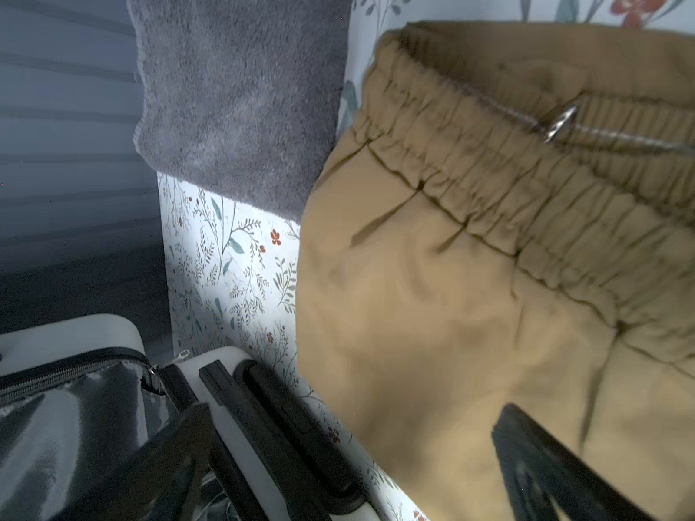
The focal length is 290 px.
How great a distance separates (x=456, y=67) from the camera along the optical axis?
0.127 metres

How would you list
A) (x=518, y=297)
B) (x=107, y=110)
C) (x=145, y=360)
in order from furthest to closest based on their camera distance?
(x=107, y=110), (x=145, y=360), (x=518, y=297)

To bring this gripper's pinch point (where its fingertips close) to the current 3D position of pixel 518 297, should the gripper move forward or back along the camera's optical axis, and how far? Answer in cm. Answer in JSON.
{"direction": "forward", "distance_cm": 3.4}

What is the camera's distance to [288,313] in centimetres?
32.1

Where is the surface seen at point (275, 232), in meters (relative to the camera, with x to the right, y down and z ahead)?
(-0.073, -0.028, 0.301)

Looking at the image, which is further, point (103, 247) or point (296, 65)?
point (103, 247)

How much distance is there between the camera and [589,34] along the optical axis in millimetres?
109

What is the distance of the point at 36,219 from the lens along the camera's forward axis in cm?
44.4

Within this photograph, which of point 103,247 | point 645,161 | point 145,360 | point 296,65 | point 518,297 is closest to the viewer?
point 645,161

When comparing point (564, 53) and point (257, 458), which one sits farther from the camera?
point (257, 458)

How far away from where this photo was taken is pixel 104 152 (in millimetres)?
461

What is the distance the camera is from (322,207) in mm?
181

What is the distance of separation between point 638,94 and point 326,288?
6.68 inches

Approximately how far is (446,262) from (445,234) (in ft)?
0.045

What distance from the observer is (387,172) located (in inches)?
5.39

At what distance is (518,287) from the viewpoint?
12.5 centimetres

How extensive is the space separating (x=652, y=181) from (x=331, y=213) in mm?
138

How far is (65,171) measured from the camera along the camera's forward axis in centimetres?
44.0

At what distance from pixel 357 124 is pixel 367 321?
0.112 meters

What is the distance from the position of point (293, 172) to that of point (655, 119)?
19.0cm

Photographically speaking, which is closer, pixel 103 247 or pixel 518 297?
pixel 518 297

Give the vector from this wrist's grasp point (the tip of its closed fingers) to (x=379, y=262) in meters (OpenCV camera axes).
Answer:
(0.016, -0.048, 0.062)

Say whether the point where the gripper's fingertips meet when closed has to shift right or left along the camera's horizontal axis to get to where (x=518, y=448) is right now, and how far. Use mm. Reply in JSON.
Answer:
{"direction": "right", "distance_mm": 49}

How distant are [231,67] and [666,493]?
1.102ft

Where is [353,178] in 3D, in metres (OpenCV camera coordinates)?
(0.003, -0.040, 0.151)

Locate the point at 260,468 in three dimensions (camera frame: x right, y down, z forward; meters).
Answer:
(-0.079, 0.179, 0.274)

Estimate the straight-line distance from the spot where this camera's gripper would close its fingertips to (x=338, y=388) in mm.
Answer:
151
